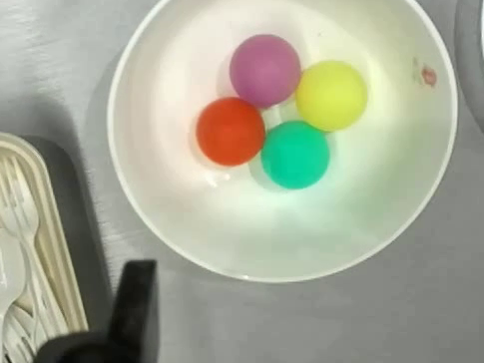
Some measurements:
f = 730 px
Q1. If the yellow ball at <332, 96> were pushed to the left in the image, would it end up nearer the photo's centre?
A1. yes

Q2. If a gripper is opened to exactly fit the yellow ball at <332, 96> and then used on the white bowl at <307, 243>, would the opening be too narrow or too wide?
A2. too narrow

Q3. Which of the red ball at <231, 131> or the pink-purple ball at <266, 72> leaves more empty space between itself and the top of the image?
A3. the red ball

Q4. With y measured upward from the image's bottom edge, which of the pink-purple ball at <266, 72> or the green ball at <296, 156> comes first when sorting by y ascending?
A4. the green ball

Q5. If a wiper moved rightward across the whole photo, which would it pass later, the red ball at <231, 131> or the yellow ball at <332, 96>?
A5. the yellow ball

